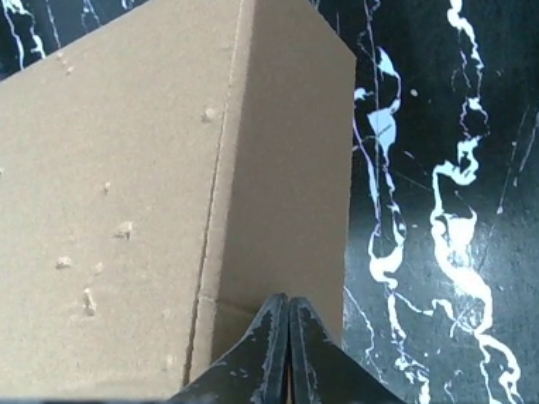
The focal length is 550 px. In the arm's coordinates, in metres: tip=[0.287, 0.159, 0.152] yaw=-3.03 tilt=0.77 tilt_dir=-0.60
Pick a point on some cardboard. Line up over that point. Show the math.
Cardboard: pixel (93, 223)
Where the gripper would land: (468, 177)
Error right in the image ≈ -0.065 m
Error up in the image ≈ 0.012 m, after correcting for the viewing angle (in raw pixels, the point is below the landing spot)
Image right, in the arm's axes = (cos(yaw), sin(yaw)) = (cos(-3.03), sin(-3.03)) = (-0.994, -0.111)
Image up, in the arm's axes = (-sin(yaw), cos(yaw)) = (0.111, -0.994)
Move = error right × image right + error up × image up = -0.065 × (-0.994, -0.111) + 0.012 × (0.111, -0.994) = (0.066, -0.005) m
Target = tip + move = (0.287, 0.159) + (0.066, -0.005) = (0.353, 0.154) m
Length of the move = √(0.066² + (-0.005)²) = 0.066 m
Lined up to begin with (within 0.02 m)? 0.066 ≥ 0.02, so no
